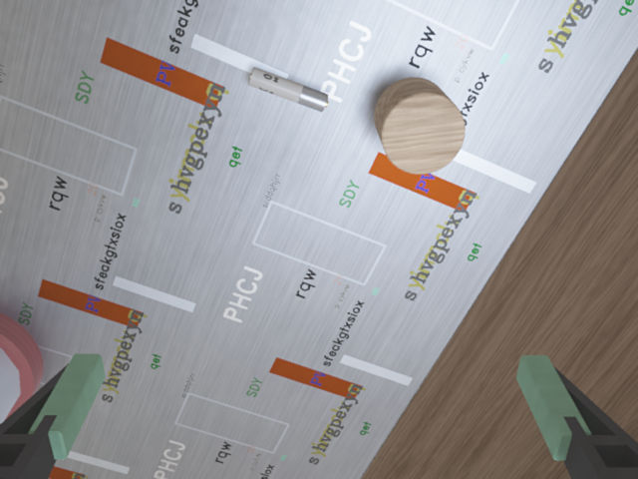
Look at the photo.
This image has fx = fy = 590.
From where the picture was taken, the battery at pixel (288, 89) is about 12.8 in away.
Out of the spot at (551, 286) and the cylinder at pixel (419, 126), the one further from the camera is the spot at (551, 286).
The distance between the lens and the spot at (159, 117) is 13.5 in.
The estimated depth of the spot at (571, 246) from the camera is 57.4 in.
